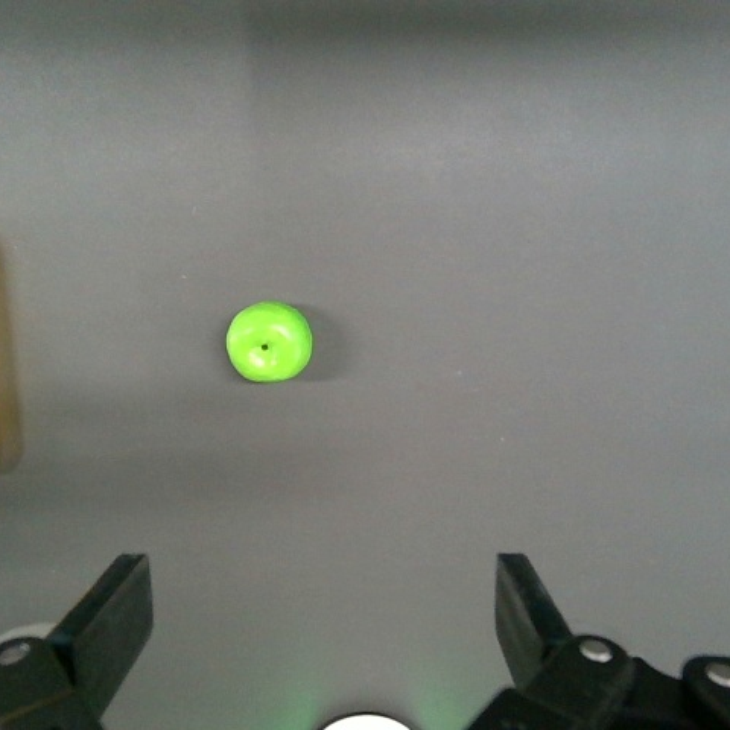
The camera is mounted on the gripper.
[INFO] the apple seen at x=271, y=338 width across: 76 mm
